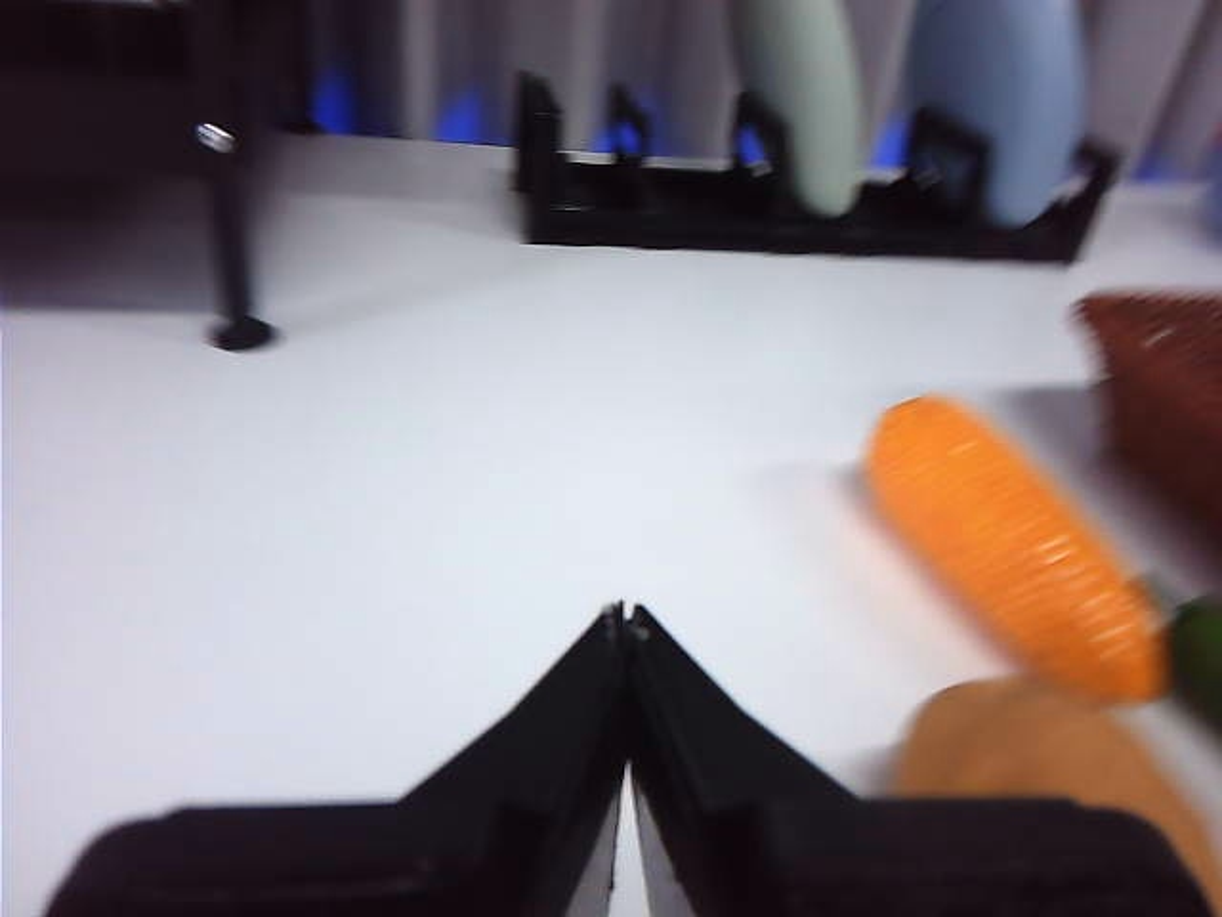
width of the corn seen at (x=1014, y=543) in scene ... 5 cm
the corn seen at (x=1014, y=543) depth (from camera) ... 28 cm
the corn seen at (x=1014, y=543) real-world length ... 13 cm
